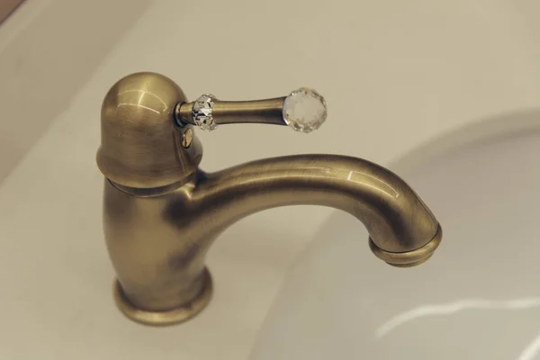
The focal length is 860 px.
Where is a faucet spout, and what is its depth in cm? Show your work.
Pixel: (328, 189)
Endpoints: (205, 176), (436, 220)
Apparent span = √((436 - 205)² + (220 - 176)²) = 235 px
Real span ≈ 11.6 cm
Depth = focal length × real span / apparent span = 860 × 11.6 / 235 = 42.5 cm
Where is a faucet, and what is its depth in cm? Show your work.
Pixel: (211, 202)
Endpoints: (105, 189), (429, 211)
Apparent span = √((429 - 105)² + (211 - 189)²) = 325 px
Real span ≈ 16.4 cm
Depth = focal length × real span / apparent span = 860 × 16.4 / 325 = 43.4 cm
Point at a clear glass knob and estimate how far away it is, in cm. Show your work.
Pixel: (304, 110)
Endpoints: (301, 87), (309, 131)
Apparent span = √((309 - 301)² + (131 - 87)²) = 45 px
Real span ≈ 2.1 cm
Depth = focal length × real span / apparent span = 860 × 2.1 / 45 = 40.1 cm
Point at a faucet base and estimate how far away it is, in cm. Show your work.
Pixel: (166, 314)
Endpoints: (121, 310), (209, 301)
Apparent span = √((209 - 121)² + (310 - 301)²) = 88 px
Real span ≈ 5.5 cm
Depth = focal length × real span / apparent span = 860 × 5.5 / 88 = 53.8 cm
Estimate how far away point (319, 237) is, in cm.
60.0
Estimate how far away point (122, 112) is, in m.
0.415
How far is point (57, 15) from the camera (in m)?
0.581
